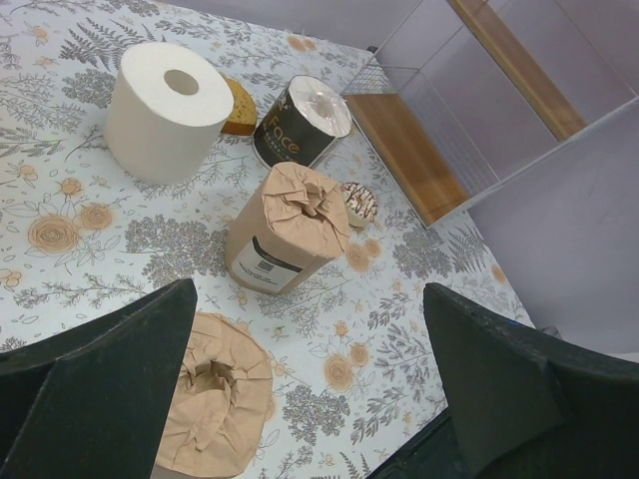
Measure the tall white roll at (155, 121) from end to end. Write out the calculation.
True size ~ 14.4 cm
Opposite edges: (129, 171), (193, 53)
Apparent size = sqrt((193 - 129)**2 + (171 - 53)**2) = 134 px
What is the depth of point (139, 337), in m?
0.103
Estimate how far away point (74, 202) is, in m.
0.377
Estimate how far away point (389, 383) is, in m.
0.489
